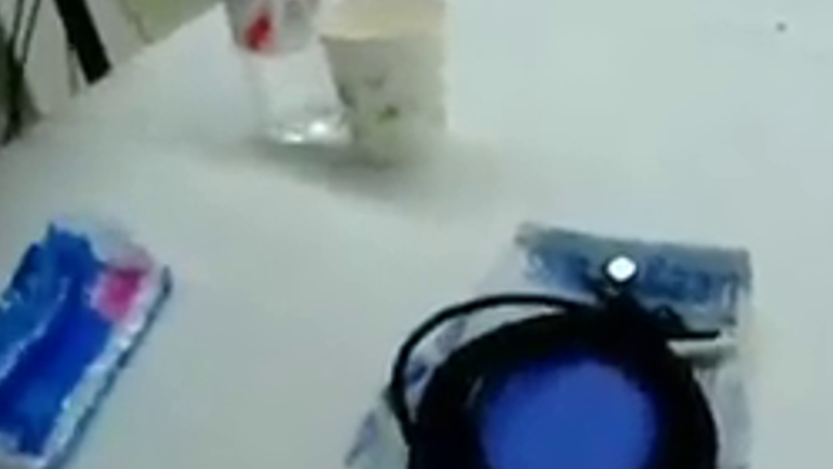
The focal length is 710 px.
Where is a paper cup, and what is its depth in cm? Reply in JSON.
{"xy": [383, 38], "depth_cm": 33.5}
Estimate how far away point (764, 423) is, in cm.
23.5
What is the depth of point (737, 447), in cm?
21.6
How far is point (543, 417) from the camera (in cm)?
23.8
